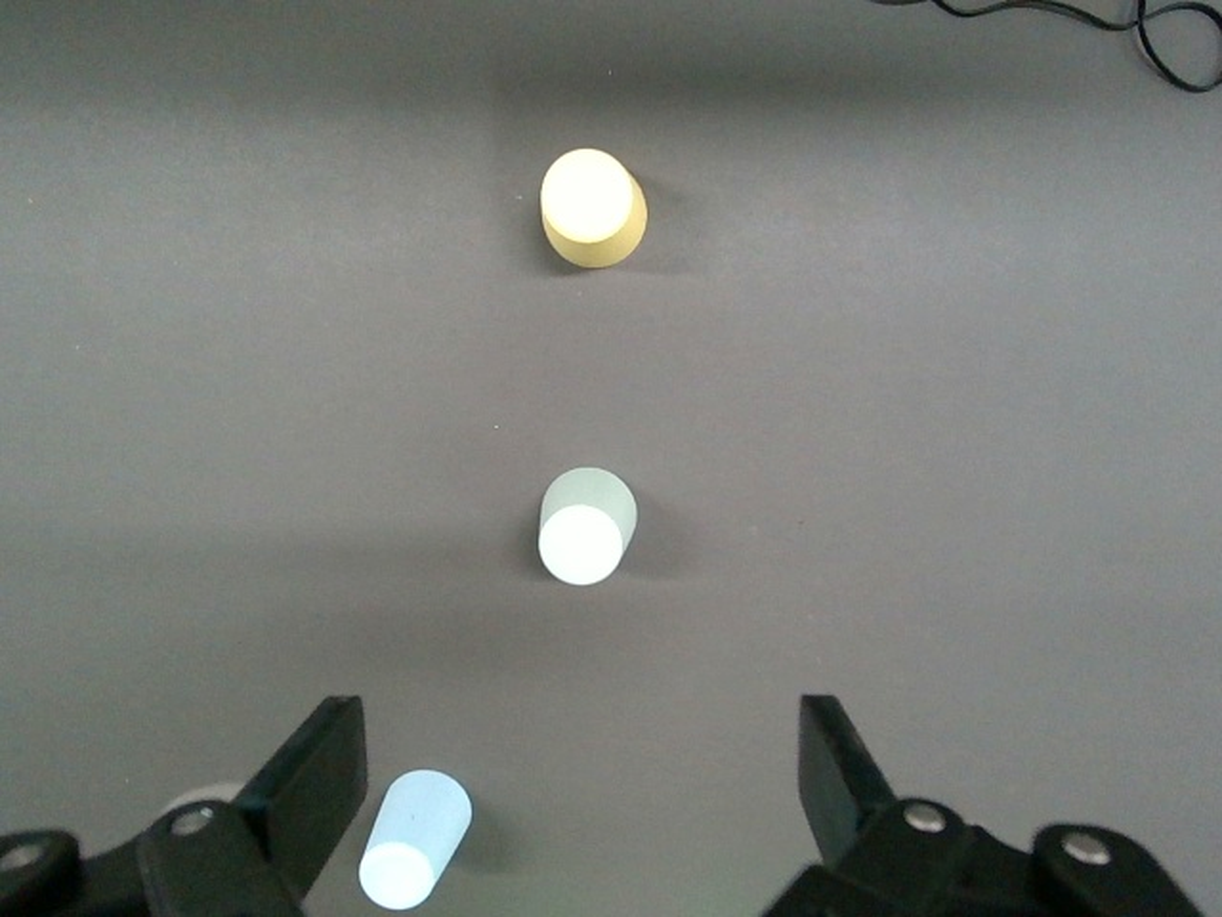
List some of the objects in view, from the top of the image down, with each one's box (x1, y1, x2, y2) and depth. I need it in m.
yellow cylinder: [540, 149, 647, 267]; 0.459 m
light blue cylinder: [538, 468, 638, 586]; 0.501 m
light blue cylinder: [359, 770, 472, 909]; 0.573 m

